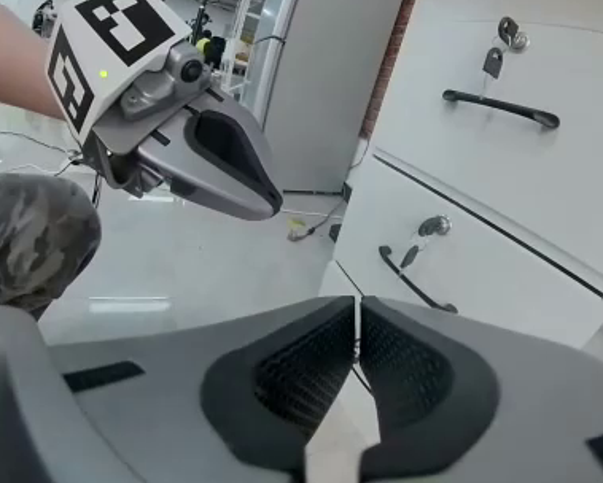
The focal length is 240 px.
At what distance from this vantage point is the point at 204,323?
58.3 cm

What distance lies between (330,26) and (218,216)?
3.022ft

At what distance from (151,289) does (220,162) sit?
1.936 feet

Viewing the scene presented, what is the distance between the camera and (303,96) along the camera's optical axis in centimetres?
93.8

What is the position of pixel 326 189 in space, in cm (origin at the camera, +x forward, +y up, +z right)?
(130.7, 28.1, 13.5)

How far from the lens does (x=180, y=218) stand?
885 millimetres

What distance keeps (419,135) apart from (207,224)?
81.9cm

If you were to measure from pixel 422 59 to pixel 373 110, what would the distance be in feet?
3.39

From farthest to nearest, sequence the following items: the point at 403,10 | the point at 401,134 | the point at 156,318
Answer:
the point at 403,10 > the point at 156,318 > the point at 401,134

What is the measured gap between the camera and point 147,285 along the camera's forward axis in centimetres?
62.5

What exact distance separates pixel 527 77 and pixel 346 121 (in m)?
1.07

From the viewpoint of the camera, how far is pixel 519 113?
0.402 ft

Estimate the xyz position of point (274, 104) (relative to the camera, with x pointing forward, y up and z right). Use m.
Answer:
(0.927, 0.570, -0.137)

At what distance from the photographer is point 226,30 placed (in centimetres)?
487.2

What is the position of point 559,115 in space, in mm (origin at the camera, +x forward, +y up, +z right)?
(101, 87, 196)

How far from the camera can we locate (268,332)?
8.0cm

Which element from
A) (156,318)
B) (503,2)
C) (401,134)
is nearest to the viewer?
(503,2)

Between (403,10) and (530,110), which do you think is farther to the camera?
(403,10)

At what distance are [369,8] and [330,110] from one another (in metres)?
0.53

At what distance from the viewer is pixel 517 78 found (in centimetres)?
12.1

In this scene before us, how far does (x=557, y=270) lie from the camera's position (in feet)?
0.42

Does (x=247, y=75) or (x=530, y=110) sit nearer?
(x=530, y=110)

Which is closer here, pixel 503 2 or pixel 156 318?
pixel 503 2
